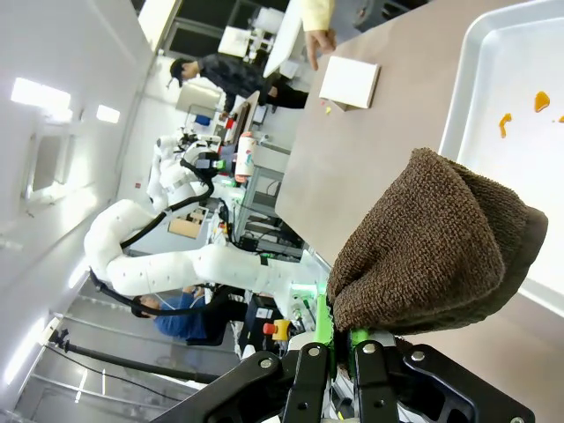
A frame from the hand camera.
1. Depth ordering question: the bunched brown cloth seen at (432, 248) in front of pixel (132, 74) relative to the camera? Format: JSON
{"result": true}
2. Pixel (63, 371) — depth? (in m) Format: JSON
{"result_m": 2.378}
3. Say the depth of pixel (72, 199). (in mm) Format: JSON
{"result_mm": 3259}
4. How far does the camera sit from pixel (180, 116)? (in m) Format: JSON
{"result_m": 5.374}
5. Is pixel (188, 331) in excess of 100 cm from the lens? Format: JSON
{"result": true}
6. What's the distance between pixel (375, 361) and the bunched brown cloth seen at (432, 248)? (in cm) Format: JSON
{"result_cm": 4.2}
